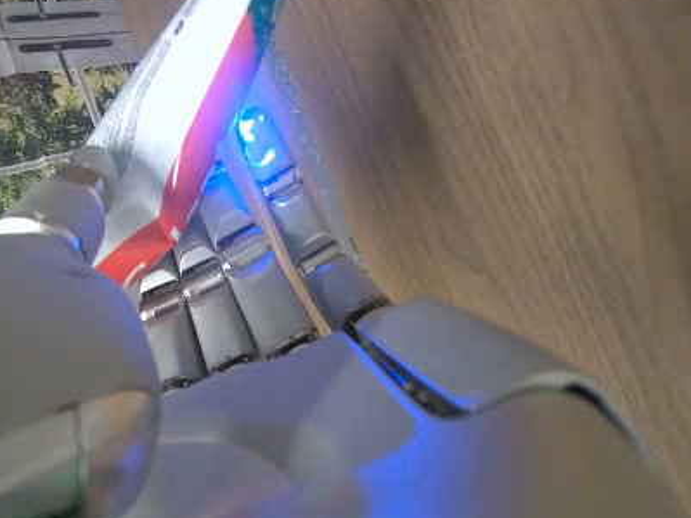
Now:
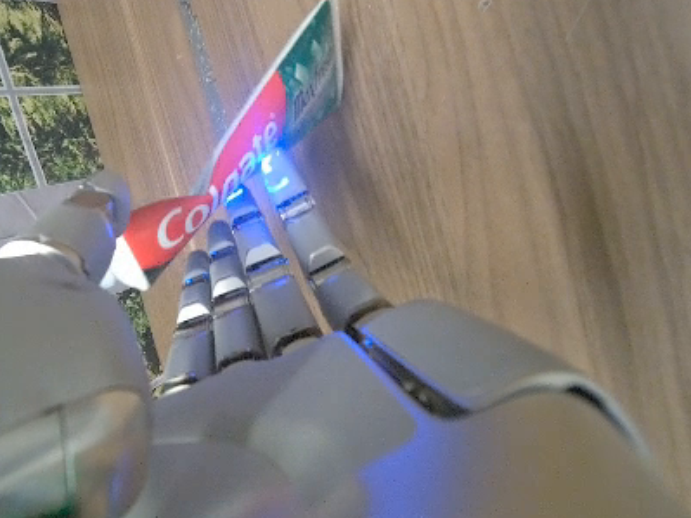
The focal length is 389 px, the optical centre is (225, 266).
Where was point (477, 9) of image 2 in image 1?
out of view
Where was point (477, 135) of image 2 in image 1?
[653, 134]
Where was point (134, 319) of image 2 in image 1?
hidden
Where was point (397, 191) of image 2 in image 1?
[539, 207]
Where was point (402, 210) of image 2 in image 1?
[548, 228]
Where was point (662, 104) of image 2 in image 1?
out of view
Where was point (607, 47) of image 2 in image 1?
out of view
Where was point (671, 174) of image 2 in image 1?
out of view
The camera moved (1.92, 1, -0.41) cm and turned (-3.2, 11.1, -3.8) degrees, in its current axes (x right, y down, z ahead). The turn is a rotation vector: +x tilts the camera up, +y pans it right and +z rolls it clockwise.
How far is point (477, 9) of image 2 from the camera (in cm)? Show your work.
Same point in image 1: out of view, so can't triangulate
Estimated depth ≈ 17.2 cm
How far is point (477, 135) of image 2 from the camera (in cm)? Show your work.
Same point in image 1: (653, 134)
Lens distortion: small, but non-square pixels can throw off triangulation
Estimated depth ≈ 18.3 cm
